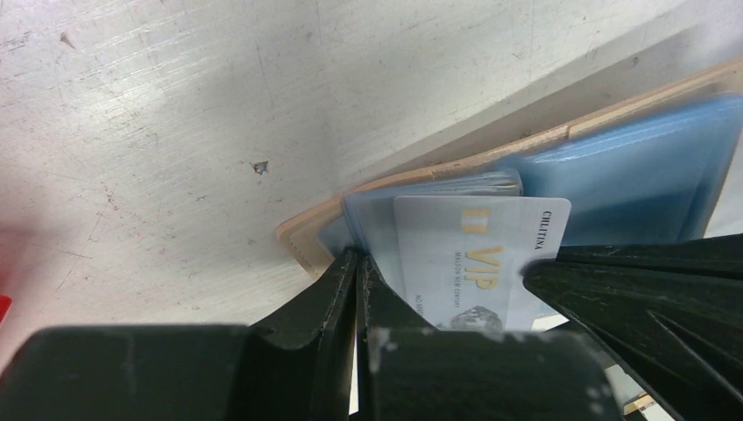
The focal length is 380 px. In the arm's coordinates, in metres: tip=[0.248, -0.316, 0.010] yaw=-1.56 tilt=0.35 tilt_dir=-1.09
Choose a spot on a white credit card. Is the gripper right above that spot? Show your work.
White credit card: pixel (474, 254)
Where the gripper would land: (353, 251)
Offset right in the image ≈ 0.039 m
Offset up in the image ≈ 0.010 m
Image right, in the arm's axes = (cos(yaw), sin(yaw)) = (cos(-1.56), sin(-1.56)) = (0.011, -1.000)
Image up, in the arm's axes = (-sin(yaw), cos(yaw)) = (1.000, 0.011)
Move = offset right × image right + offset up × image up = 0.039 × (0.011, -1.000) + 0.010 × (1.000, 0.011) = (0.010, -0.039) m
Target = tip + move = (0.248, -0.316) + (0.010, -0.039) = (0.258, -0.355) m
Length of the move = √(0.010² + (-0.039)²) = 0.040 m
Lined up (within 0.02 m)? 0.040 ≥ 0.02, so no
